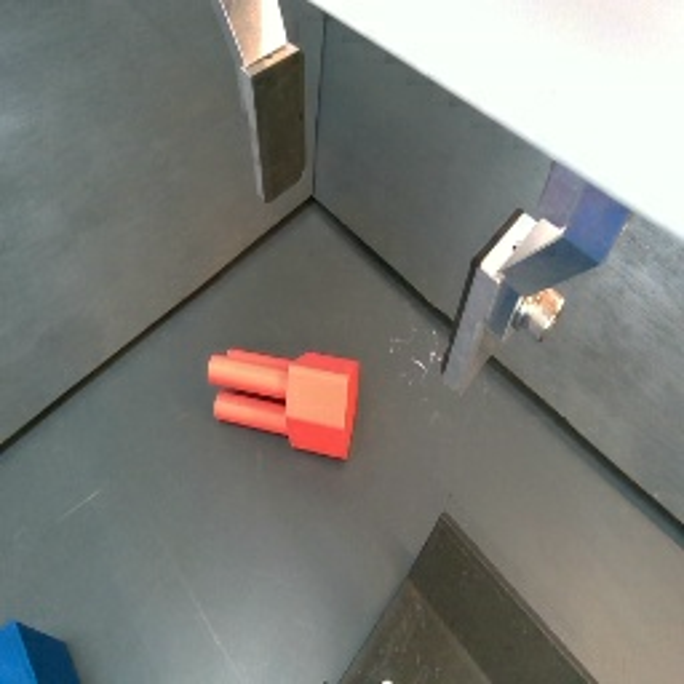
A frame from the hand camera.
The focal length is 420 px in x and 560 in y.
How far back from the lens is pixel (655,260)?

28.4 cm.

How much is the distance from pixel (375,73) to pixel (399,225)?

11.5 cm.

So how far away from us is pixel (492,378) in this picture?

33.8 cm.

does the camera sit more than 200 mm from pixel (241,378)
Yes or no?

Yes.

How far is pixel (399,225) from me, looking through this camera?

37.9 cm.

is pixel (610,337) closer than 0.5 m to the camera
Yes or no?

Yes.

